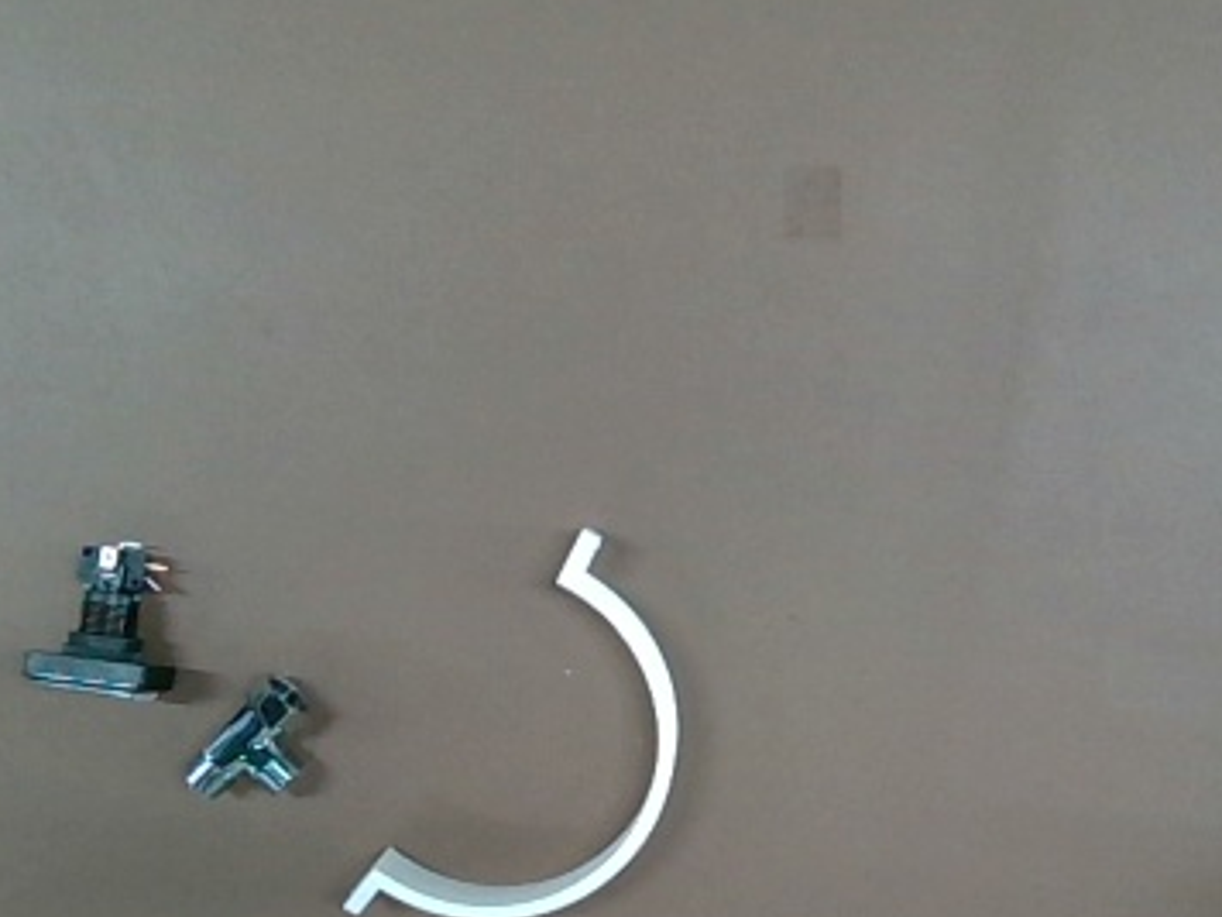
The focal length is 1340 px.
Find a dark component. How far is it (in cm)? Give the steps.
Location: (104, 657)
Opposite edges: (99, 547), (99, 692)
Size in pixels = 692 − 547 = 145 px
Real size ≈ 6.1 cm
Distance = focal length × real size ÷ size in pixels = 1340 × 6.1 ÷ 145 = 56.4 cm
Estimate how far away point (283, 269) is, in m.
0.559
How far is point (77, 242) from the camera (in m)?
0.557
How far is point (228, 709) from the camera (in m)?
0.584
